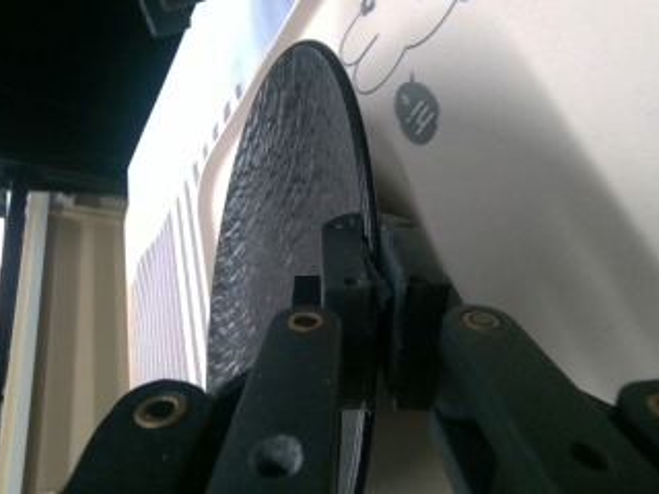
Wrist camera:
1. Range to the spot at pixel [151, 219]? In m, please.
around 0.475 meters
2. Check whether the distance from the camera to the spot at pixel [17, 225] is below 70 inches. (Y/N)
Y
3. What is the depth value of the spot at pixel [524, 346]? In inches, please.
around 2.7 inches
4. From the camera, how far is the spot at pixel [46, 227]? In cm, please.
around 152.7 centimeters
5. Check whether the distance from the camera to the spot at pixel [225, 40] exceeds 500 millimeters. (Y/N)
N
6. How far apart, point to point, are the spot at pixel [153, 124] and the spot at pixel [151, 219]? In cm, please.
around 12.1 centimeters
